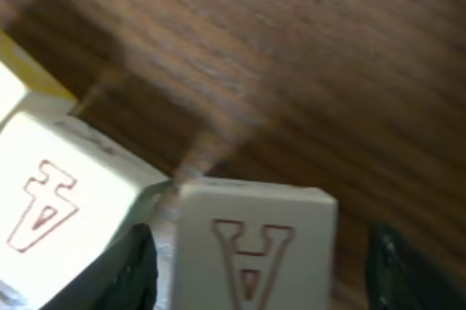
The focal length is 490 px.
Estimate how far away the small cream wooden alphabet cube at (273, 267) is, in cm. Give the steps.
Actual size ≈ 2.9 cm
Opposite edges: (175, 258), (330, 273)
Size in the image = √((330 - 175)² + (273 - 258)²) = 156 px
Distance = focal length · actual size / size in the image = 490 · 2.9 / 156 = 9.1 cm
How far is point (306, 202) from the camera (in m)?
0.094
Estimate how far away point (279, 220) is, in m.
0.093
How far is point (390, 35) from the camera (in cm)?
12.7
